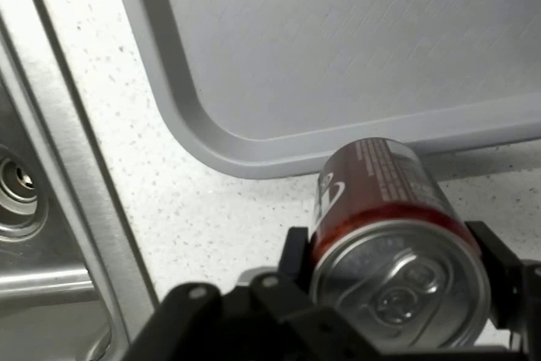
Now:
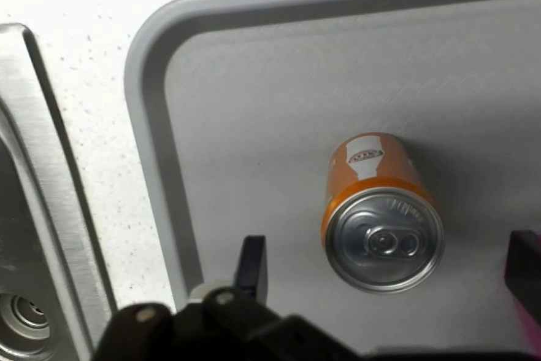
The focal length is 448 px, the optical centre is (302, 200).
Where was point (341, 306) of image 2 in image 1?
[355, 8]
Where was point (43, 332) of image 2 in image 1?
[31, 207]
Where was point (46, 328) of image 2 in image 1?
[33, 203]
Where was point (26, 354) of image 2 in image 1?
[13, 228]
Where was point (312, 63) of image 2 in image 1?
out of view
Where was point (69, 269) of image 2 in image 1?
out of view
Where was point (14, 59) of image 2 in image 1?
out of view
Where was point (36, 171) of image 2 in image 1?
out of view
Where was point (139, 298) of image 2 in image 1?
[91, 44]
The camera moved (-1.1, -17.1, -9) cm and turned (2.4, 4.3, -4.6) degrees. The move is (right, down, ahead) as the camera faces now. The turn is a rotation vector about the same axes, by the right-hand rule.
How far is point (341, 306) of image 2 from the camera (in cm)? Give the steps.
Match in image 1: (355, 8)
Lens distortion: small
Without the rotation = (355, 8) rotated by (-2.4, -4.3, 4.6) degrees = (335, 34)
Shift in y = 34 - 306 = -272 px
Pixels from centre = 34 - 200 = -166 px
Depth = (focal length * move down - pixels from centre * move ahead) / shift = (448 * (-17.1) - (-166) * (-9)) / (-272) = (-7660.8 - 1494) / (-272) = -9154.8 / (-272) = 33.7 cm
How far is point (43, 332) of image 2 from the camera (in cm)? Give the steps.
Match in image 1: (31, 207)
Lens distortion: small
Without the rotation = (31, 207) rotated by (-2.4, -4.3, 4.6) degrees = (-18, 202)
Shift in y = 202 - 332 = -130 px
Pixels from centre = 202 - 200 = 2 px
Depth = (focal length * move down - pixels from centre * move ahead) / shift = (448 * (-17.1) - 2 * (-9)) / (-130) = (-7660.8 - (-18)) / (-130) = -7642.8 / (-130) = 58.8 cm
